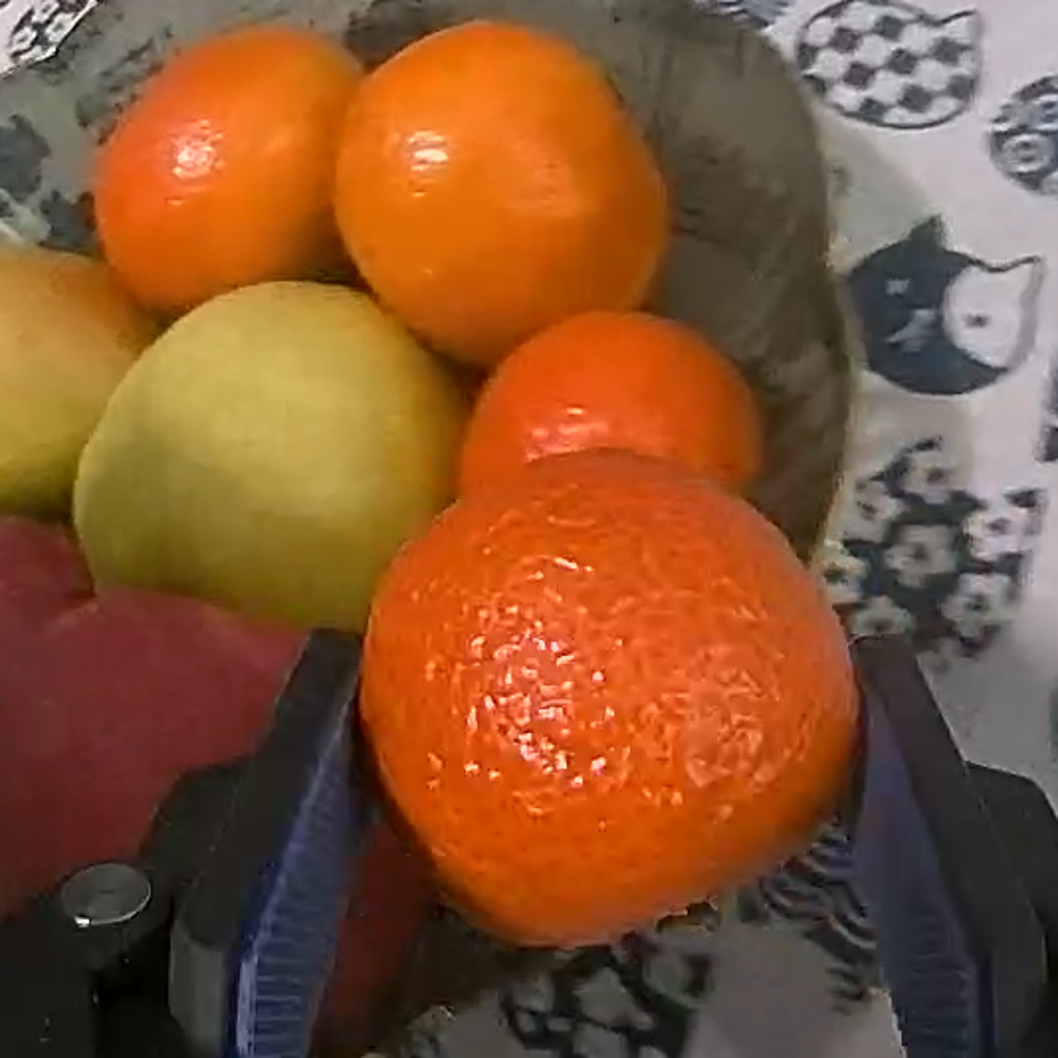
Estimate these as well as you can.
Tell me the width of the orange @ <605, 704> in the real world. Don't use digits.
Four centimetres

